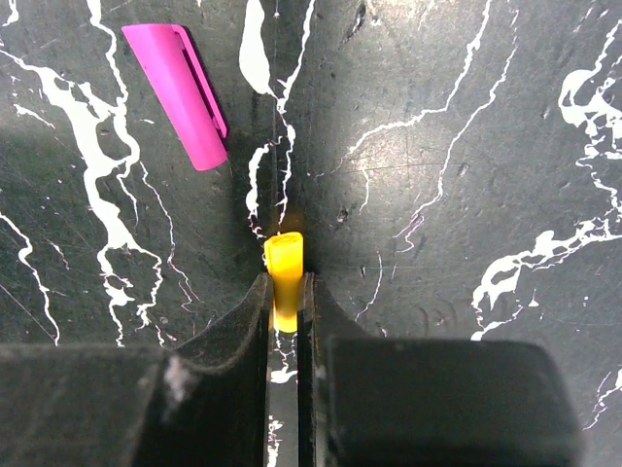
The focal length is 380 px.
From the camera's viewpoint, the farther of the yellow cap seen at (284, 277) and the pink cap seen at (180, 92) is the yellow cap.
The surface at (531, 229) appears at a camera distance of 14.3 centimetres.
Seen from the camera, the surface at (427, 313) lies at a depth of 16.3 centimetres.
The vector from the yellow cap seen at (284, 277) to the surface at (247, 63) has a length of 7.2 centimetres.
Out of the surface at (509, 158) and the surface at (163, 431), the one further from the camera is the surface at (509, 158).
Measured from the camera, the surface at (247, 63) is 11.1 centimetres away.
The surface at (177, 17) sits 10.4 centimetres from the camera.
The surface at (292, 43) sits 10.8 centimetres from the camera.
